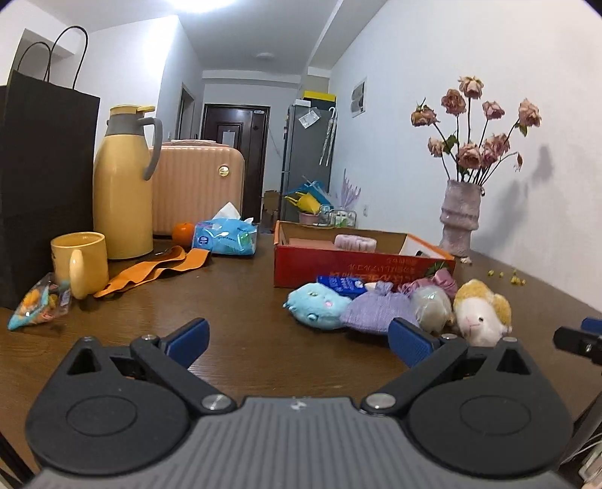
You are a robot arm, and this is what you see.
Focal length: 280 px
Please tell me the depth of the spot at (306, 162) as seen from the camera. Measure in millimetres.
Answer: Depth: 3183 millimetres.
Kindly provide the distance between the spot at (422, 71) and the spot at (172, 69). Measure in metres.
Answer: Roughly 2.681 metres in a straight line.
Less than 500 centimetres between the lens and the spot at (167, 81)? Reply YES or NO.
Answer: YES
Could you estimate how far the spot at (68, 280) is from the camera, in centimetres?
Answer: I'd estimate 28.2 centimetres.
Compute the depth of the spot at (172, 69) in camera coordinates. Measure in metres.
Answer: I'd estimate 2.474 metres.
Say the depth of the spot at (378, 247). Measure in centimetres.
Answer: The depth is 67.3 centimetres.
